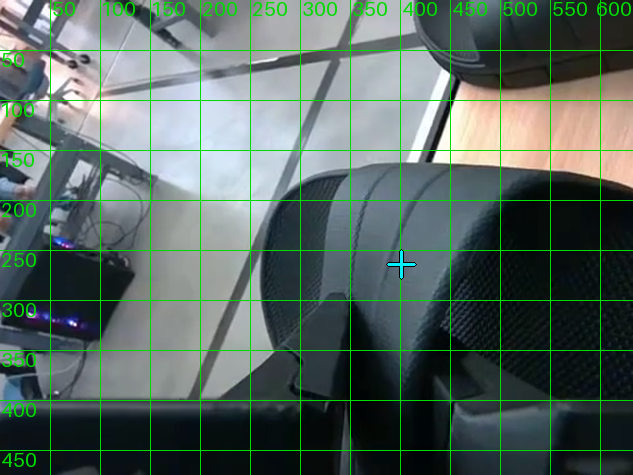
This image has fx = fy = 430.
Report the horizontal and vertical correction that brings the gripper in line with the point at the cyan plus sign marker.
You'd go 4 mm right and 23 mm up.
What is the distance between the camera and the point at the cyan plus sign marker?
Depth: 81 mm.
